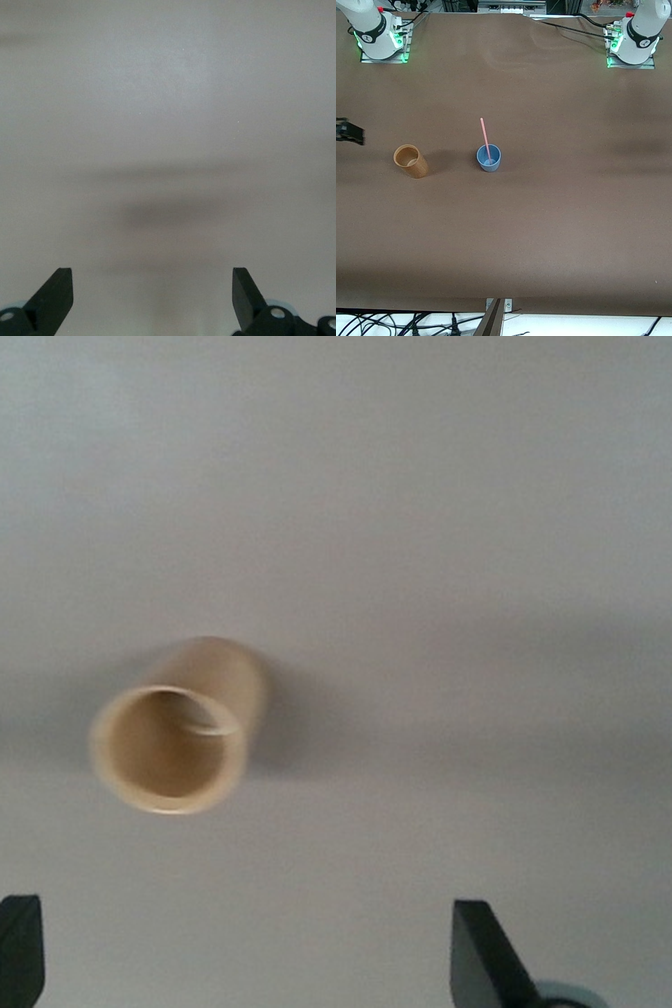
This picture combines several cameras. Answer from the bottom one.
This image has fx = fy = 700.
Where is the tan cup at <175, 727> left-right relative to the gripper fingers, and how far?
0.08 m left.
How far back from the lens is the tan cup at <175, 727>?
Approx. 0.50 m.
